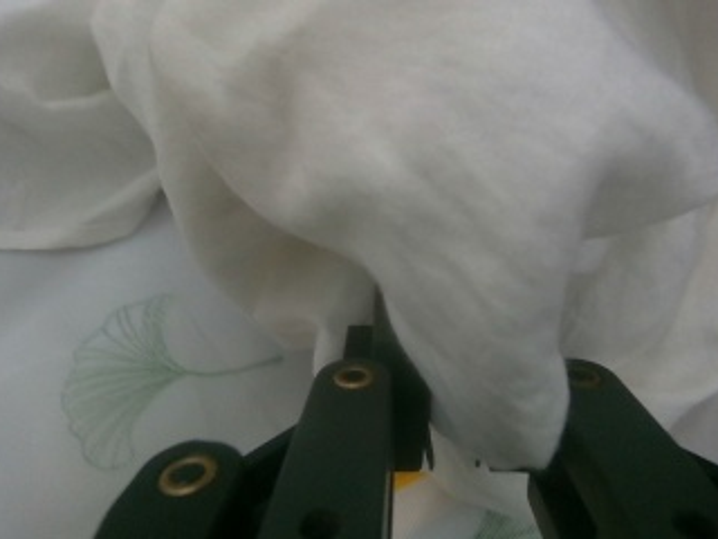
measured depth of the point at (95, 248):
18.2 centimetres
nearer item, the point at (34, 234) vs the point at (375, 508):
the point at (375, 508)
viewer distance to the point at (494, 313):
6.7 centimetres
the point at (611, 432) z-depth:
6.0 centimetres
